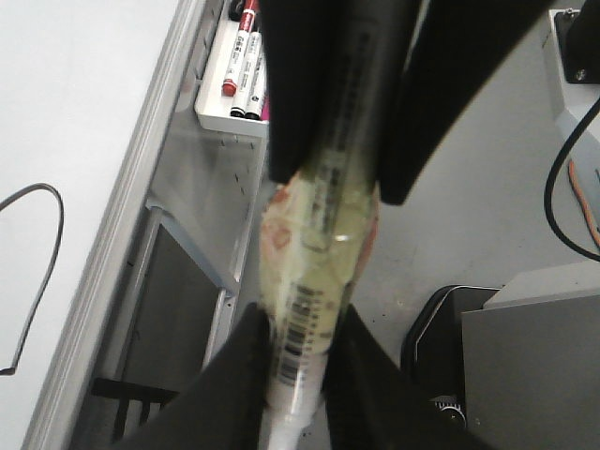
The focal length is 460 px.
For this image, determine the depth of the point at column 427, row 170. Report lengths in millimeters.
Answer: Around 1204 millimeters
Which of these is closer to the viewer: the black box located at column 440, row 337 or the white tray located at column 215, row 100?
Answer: The white tray
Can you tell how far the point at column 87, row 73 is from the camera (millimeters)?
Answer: Around 258 millimeters
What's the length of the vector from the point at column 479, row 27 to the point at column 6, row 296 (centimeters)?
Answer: Around 22.6 centimeters
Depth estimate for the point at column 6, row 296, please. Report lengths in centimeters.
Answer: Around 21.2 centimeters
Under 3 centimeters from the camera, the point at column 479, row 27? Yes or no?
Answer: No
